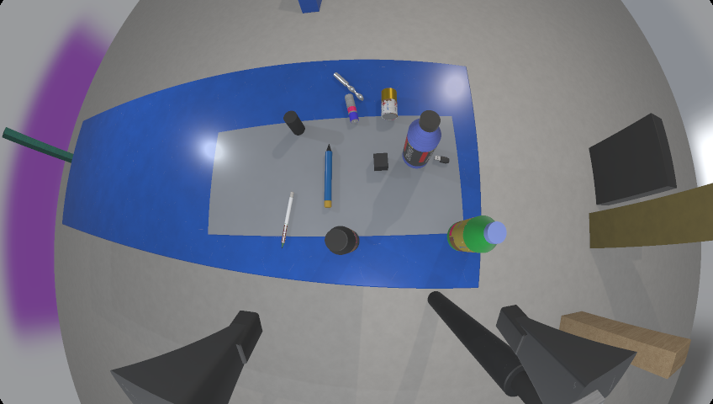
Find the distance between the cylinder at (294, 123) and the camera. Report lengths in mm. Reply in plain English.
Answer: The picture puts the cylinder at (294, 123) at a depth of 466 millimeters.
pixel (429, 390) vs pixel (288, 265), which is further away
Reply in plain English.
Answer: When pixel (429, 390) and pixel (288, 265) are compared by camera distance, the farther is pixel (429, 390).
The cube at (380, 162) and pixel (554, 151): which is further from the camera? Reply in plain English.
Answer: Of the cube at (380, 162) and pixel (554, 151), the more remote from the camera is pixel (554, 151).
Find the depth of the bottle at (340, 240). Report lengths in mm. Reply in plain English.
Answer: The camera is separated from the bottle at (340, 240) by 336 millimeters.
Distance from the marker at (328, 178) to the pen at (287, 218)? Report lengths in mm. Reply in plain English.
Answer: Between the pen at (287, 218) and the marker at (328, 178), the distance is 113 millimeters.
